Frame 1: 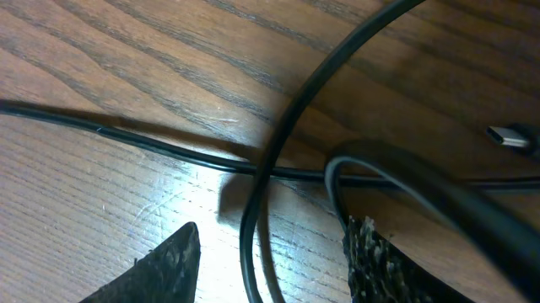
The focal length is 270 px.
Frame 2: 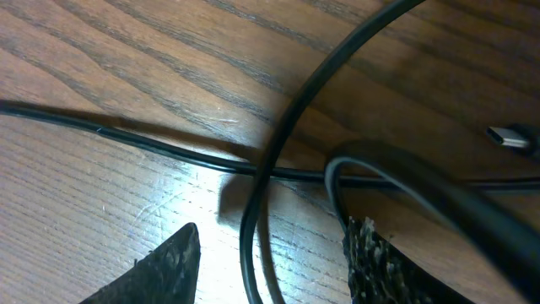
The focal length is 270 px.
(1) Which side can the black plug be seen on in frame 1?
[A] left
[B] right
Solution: [B]
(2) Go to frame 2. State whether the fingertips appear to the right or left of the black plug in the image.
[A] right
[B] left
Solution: [B]
